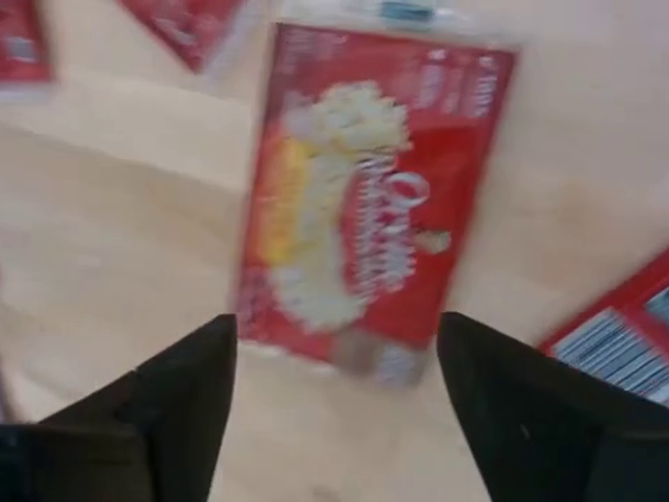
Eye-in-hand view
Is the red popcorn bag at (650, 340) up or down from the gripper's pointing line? down
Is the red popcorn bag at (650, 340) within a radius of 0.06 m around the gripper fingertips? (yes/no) no
